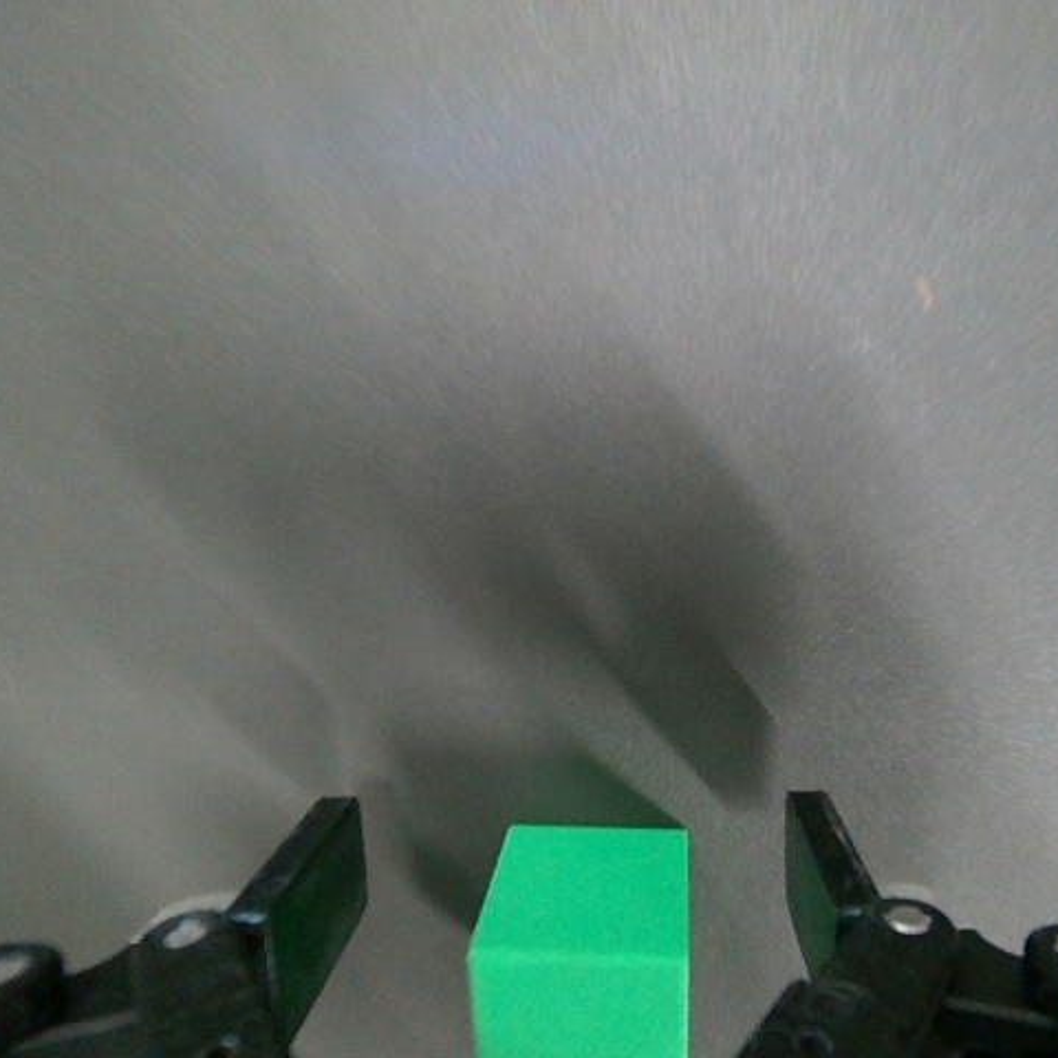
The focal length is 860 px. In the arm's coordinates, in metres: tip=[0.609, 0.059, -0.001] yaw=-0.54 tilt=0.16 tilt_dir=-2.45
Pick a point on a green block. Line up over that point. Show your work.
Green block: pixel (576, 959)
Going straight down, the gripper lands at: (577, 861)
Error right in the image ≈ 0.004 m
Error up in the image ≈ 0.008 m, ignoring height (the point only appears below the landing spot because of the viewpoint)
Image right, in the arm's axes = (cos(yaw), sin(yaw)) = (cos(-0.54), sin(-0.54)) = (0.858, -0.514)
Image up, in the arm's axes = (-sin(yaw), cos(yaw)) = (0.514, 0.858)
Move = error right · image right + error up · image up = 0.004 · (0.858, -0.514) + 0.008 · (0.514, 0.858) = (0.008, 0.005) m
New position = tip + move = (0.609, 0.059) + (0.008, 0.005) = (0.617, 0.064) m
Distance to move = √(0.008² + 0.005²) = 0.009 m
Lined up before the move (within 0.02 m)? 0.009 < 0.02, so yes
